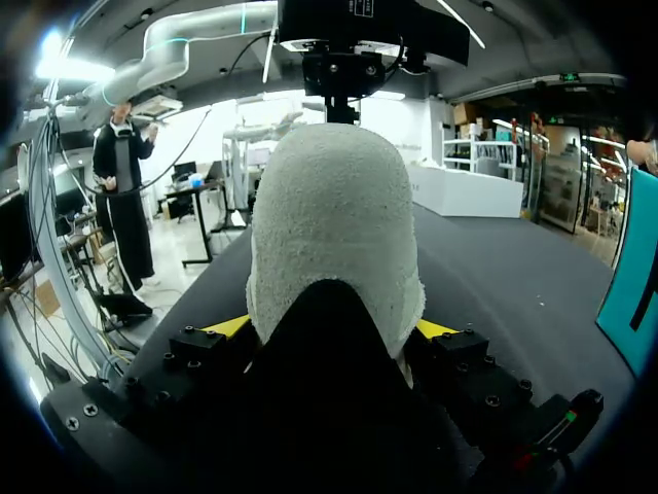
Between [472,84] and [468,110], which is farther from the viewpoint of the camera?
[468,110]

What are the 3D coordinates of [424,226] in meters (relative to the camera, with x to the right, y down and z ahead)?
(0.165, -0.028, 0.359)

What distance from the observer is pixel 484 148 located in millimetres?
2859

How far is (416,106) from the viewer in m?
4.18

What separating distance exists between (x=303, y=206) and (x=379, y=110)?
17.203 ft

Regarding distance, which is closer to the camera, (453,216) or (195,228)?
(453,216)

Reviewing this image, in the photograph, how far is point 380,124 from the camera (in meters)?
4.35

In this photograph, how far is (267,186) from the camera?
0.08 meters

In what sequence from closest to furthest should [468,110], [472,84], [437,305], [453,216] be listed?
[437,305] < [453,216] < [472,84] < [468,110]

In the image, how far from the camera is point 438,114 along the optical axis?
4098mm

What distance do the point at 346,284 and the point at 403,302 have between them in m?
0.03

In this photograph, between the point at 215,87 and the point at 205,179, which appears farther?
the point at 215,87

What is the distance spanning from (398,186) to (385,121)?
5201 millimetres

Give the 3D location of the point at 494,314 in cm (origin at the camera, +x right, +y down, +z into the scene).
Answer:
(13.6, 6.0, 13.7)

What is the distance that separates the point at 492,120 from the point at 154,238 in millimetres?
6876

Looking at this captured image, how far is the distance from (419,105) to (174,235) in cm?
578.6

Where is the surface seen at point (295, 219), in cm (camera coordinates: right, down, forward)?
(-1.2, -0.8, 7.6)

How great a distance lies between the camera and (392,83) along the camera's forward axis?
387.3cm

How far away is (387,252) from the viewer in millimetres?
80

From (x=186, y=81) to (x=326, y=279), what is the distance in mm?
5949

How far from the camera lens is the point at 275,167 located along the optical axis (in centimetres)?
7.8

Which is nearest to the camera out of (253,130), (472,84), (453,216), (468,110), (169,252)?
(453,216)

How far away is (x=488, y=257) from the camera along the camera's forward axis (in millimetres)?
232
